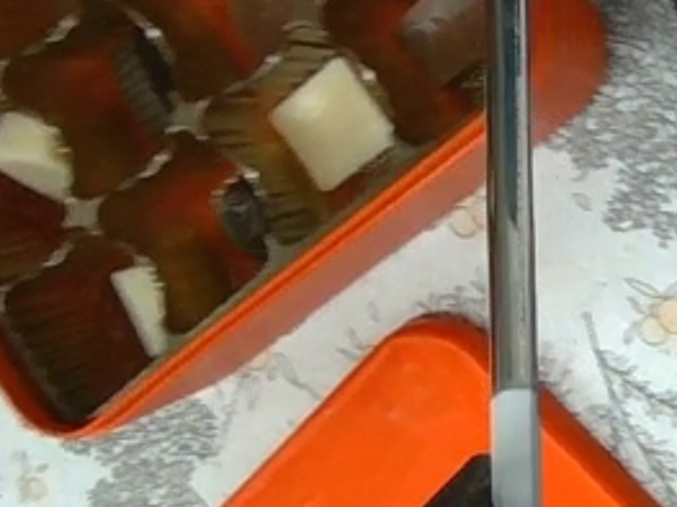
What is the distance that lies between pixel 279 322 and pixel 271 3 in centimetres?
8.7

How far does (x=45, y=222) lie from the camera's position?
1.137 ft

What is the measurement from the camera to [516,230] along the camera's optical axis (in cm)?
12.4

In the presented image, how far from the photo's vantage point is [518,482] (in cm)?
11.8

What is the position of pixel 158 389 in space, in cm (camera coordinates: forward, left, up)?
(31.7, 4.6, -3.7)

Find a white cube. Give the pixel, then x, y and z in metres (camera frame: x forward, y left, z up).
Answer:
(333, 119), at (0.316, 0.000, 0.036)

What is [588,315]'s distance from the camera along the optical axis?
31.2cm

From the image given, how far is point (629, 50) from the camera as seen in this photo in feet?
0.971

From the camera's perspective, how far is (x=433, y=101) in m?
0.299

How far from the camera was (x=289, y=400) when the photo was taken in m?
0.361

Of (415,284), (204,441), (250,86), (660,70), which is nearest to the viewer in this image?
(660,70)

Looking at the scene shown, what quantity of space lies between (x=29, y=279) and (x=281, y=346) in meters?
0.072

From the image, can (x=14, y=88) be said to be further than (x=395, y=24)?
Yes

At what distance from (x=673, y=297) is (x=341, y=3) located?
116 mm

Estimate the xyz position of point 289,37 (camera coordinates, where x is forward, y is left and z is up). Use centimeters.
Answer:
(31.0, 1.1, 5.6)

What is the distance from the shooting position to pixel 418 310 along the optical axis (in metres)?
0.337

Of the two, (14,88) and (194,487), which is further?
(194,487)

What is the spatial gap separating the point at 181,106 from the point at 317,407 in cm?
10.0
